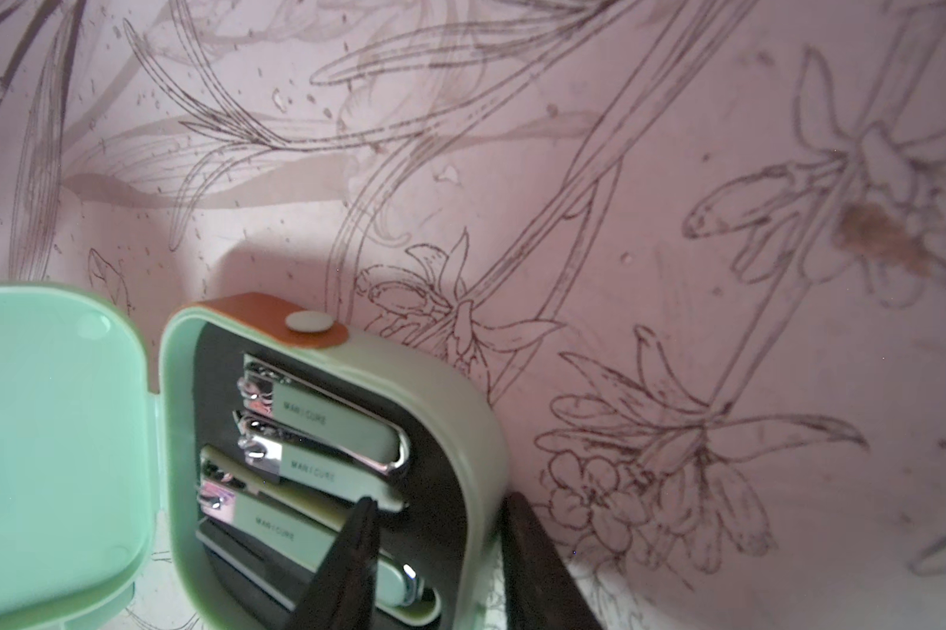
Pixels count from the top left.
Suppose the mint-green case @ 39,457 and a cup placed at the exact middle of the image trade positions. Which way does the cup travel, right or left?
left
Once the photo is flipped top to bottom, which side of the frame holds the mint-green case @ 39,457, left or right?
left
